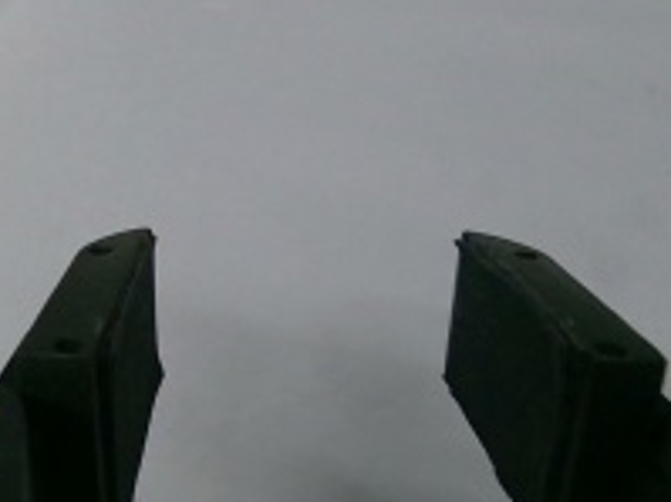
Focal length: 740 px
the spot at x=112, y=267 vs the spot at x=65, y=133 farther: the spot at x=65, y=133
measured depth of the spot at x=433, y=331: 153mm
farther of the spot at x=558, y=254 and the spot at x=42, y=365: the spot at x=558, y=254
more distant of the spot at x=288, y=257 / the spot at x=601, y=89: the spot at x=601, y=89
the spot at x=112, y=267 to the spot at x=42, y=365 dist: 21mm
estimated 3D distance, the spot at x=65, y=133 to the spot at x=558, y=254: 129mm
